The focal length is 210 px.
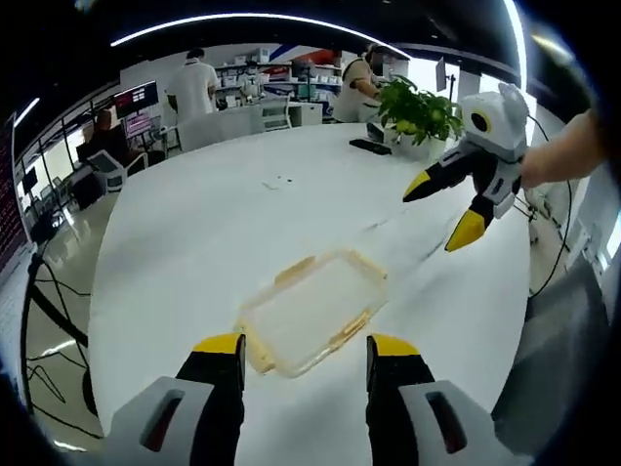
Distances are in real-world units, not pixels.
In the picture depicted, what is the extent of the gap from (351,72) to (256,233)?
4.696ft

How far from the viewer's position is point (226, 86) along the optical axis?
400.3 centimetres

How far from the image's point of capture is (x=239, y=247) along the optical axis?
0.310 metres

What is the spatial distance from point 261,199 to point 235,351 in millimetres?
367

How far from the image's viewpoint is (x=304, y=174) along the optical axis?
521 mm

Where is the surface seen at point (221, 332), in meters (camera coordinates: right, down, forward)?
(-0.103, 0.114, 0.202)

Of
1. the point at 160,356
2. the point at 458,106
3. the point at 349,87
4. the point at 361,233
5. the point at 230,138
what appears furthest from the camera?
the point at 349,87

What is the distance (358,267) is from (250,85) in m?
4.606

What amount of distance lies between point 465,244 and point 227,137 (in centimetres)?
103.3

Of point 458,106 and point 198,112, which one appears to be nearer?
point 458,106

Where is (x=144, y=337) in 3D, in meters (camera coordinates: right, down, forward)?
(-0.214, 0.133, 0.176)

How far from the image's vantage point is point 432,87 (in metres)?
2.025

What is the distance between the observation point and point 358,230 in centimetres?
34.9

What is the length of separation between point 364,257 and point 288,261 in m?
0.112

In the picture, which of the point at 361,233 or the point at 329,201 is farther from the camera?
the point at 329,201

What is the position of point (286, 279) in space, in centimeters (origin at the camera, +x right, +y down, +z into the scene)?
(-2.9, 5.7, 24.6)

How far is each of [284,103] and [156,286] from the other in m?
3.266

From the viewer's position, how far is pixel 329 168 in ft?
1.829

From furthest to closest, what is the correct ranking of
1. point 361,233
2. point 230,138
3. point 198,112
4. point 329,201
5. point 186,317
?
point 198,112, point 230,138, point 329,201, point 361,233, point 186,317

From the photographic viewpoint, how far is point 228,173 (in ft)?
1.763

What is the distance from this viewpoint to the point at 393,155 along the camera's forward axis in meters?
0.706

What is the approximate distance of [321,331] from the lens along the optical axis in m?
0.210

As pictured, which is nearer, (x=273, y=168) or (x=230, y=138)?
(x=273, y=168)
